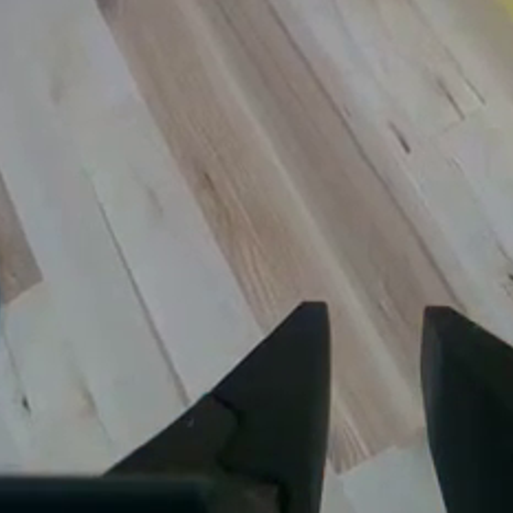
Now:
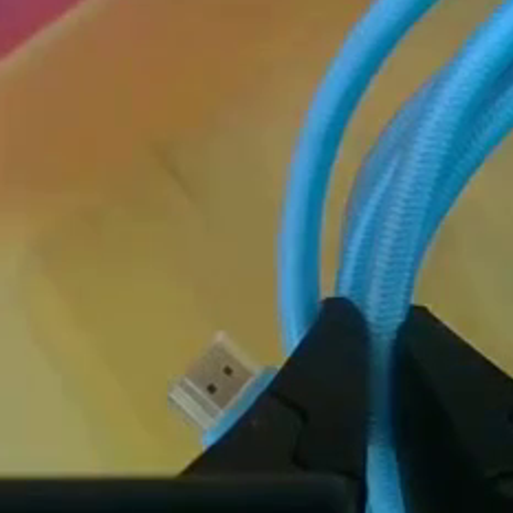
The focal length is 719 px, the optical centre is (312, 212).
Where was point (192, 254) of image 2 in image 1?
out of view
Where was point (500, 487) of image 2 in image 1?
on the gripper
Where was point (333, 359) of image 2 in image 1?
on the gripper
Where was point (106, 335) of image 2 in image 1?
out of view
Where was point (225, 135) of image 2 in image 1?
out of view
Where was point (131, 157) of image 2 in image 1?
out of view
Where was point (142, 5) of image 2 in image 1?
out of view
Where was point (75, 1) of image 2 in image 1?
out of view
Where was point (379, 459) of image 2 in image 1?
on the gripper
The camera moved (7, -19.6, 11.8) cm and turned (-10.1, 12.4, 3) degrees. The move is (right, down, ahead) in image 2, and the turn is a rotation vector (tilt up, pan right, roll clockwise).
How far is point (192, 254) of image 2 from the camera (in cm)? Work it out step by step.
Same point in image 1: out of view, so can't triangulate
Estimated depth ≈ 17.4 cm
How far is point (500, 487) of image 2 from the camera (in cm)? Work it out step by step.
Same point in image 1: it moves with the camera, so can't triangulate
Estimated depth ≈ 5.8 cm
